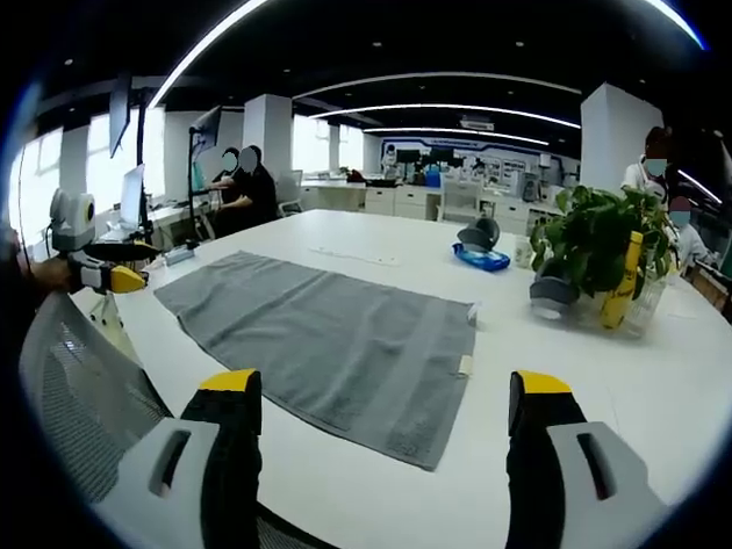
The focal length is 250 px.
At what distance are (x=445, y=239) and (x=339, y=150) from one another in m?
5.718

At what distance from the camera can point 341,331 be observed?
0.379m

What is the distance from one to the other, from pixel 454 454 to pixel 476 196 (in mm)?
2773

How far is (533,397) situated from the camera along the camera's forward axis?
71 millimetres

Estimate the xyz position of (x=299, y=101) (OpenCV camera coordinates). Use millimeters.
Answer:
(-1577, -3882, 4399)

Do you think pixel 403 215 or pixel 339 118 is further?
pixel 339 118

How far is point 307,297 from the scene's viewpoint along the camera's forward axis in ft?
1.556

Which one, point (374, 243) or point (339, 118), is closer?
point (374, 243)

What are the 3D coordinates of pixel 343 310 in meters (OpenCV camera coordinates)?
(-0.041, 0.064, 0.436)

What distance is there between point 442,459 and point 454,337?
20.9cm

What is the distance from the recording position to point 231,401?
0.075 meters

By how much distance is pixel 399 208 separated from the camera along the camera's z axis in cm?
286.2

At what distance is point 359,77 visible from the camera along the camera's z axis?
329.3cm

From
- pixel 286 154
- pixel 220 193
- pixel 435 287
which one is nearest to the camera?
pixel 435 287

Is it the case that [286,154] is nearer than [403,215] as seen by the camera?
No

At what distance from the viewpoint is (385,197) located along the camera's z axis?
289.8cm

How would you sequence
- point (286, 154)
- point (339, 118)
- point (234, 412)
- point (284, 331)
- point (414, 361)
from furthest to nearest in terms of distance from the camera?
1. point (339, 118)
2. point (286, 154)
3. point (284, 331)
4. point (414, 361)
5. point (234, 412)

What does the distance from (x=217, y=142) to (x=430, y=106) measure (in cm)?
457.2

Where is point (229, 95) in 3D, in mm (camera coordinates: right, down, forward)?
(-2712, -3386, 3235)

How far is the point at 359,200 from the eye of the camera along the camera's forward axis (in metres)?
3.316

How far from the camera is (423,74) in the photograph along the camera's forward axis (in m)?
2.961

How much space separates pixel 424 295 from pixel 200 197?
7.758 ft

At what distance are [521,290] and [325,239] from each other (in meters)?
0.636
